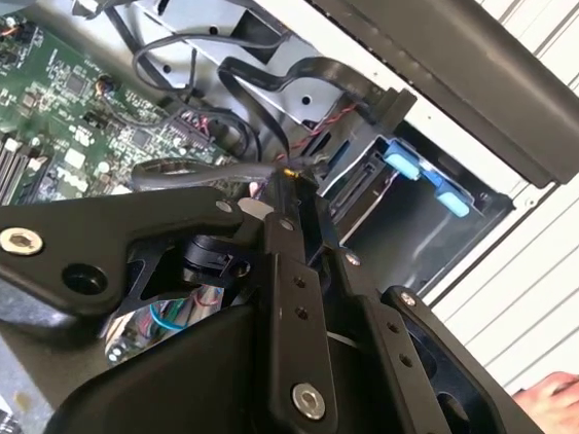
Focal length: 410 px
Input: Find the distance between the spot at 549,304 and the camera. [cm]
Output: 39.7
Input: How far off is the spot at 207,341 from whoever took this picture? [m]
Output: 0.077
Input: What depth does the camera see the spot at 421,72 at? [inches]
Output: 6.1
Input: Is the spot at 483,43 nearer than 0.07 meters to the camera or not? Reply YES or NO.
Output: NO
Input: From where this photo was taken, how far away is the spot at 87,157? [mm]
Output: 319
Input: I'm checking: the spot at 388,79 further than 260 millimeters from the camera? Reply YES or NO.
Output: NO
